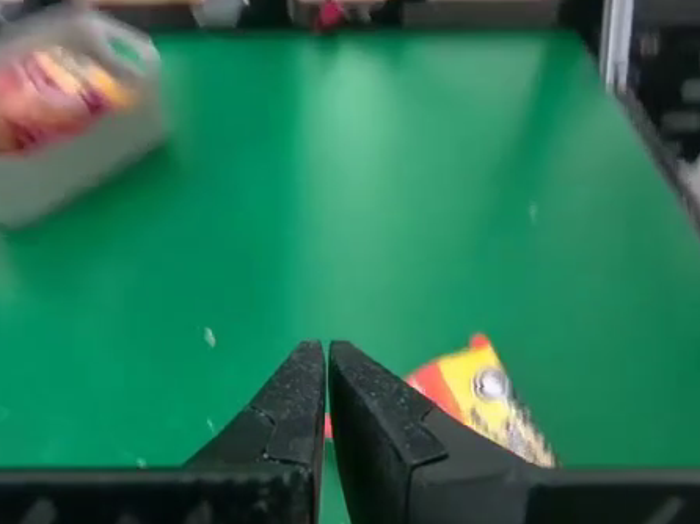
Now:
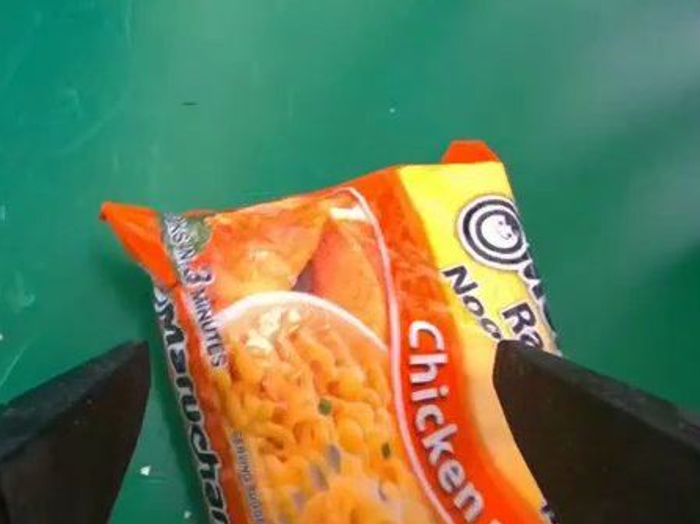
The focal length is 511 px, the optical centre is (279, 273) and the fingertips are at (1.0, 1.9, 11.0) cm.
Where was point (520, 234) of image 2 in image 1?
[504, 384]
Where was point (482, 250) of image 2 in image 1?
[484, 396]
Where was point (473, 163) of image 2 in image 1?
[479, 348]
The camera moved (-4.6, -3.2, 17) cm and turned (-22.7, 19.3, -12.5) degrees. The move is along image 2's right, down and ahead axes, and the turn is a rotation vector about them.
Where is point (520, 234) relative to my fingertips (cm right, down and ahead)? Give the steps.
Same point in image 1: (504, 384)
Lens distortion: small
Corrected for the turn = (504, 384) rotated by (22.7, -19.3, 12.5) degrees = (311, 202)
Shift in x = 311 - 520 = -209 px
Pixels from centre = 311 - 279 = 32 px
Depth = (focal length * move right - pixels from centre * move ahead) / shift = (511 * (-4.6) - 32 * 17) / (-209) = (-2350.6 - 544) / (-209) = -2894.6 / (-209) = 13.8 cm
Right of the camera = (x - centre x) * depth / focal length = (520 - 279) * 13.8 / 511 = 6.5 cm
Down from the camera = (y - centre y) * depth / focal length = (234 - 273) * 13.8 / 511 = -1.1 cm
Offset = (right, down, depth) - fingertips = (6.5, -1.1, 13.8) - (1.0, 1.9, 11.0) = (5.5, -3.0, 2.8) cm
Between the fingers? no
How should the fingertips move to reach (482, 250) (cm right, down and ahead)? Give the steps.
Same point in image 1: (484, 396)
Lens distortion: small
Corrected for the turn = (484, 396) rotated by (22.7, -19.3, 12.5) degrees = (292, 209)
Shift in x = 292 - 482 = -190 px
Pixels from centre = 292 - 279 = 13 px
Depth = (focal length * move right - pixels from centre * move ahead) / shift = (511 * (-4.6) - 13 * 17) / (-190) = (-2350.6 - 221) / (-190) = -2571.6 / (-190) = 13.5 cm
Right of the camera = (x - centre x) * depth / focal length = (482 - 279) * 13.5 / 511 = 5.4 cm
Down from the camera = (y - centre y) * depth / focal length = (250 - 273) * 13.5 / 511 = -0.6 cm
Offset = (right, down, depth) - fingertips = (5.4, -0.6, 13.5) - (1.0, 1.9, 11.0) = (4.4, -2.5, 2.5) cm
Between the fingers? no
